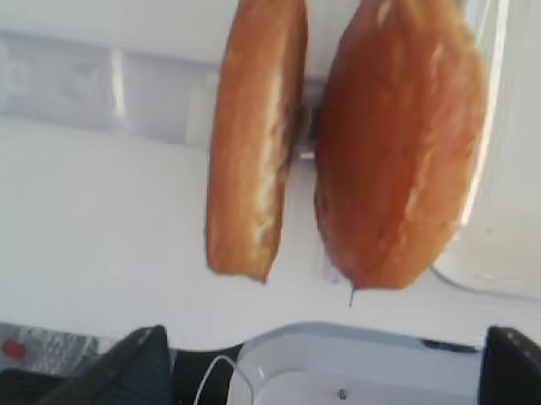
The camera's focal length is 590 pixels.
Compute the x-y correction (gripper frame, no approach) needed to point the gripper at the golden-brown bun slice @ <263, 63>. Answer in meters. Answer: Left by 0.015 meters, up by 0.051 meters.
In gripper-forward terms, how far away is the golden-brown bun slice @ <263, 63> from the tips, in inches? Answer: Approx. 2.0 inches.
